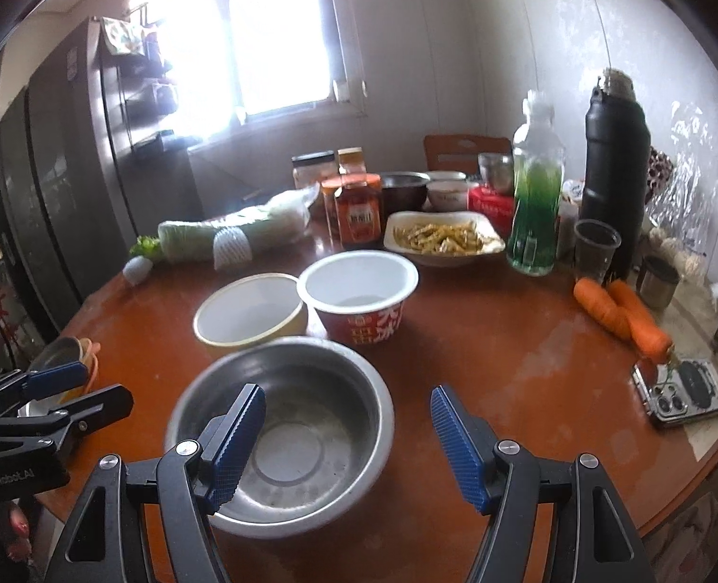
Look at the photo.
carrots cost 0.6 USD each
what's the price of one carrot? One carrot costs 0.6 USD.
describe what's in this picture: A cluttered reddish-brown table in a room with a bright window, holding bowls, jars, bottles, carrots and other food, with black and blue gripper jaws in front.
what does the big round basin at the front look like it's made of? It looks like it's made of metal, probably stainless steel.
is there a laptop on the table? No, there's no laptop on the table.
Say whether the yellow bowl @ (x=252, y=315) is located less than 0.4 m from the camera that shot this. Yes
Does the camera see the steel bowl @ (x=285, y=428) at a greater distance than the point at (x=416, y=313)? No
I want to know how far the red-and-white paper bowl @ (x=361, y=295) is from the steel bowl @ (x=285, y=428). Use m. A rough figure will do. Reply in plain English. The distance is about 0.16 m.
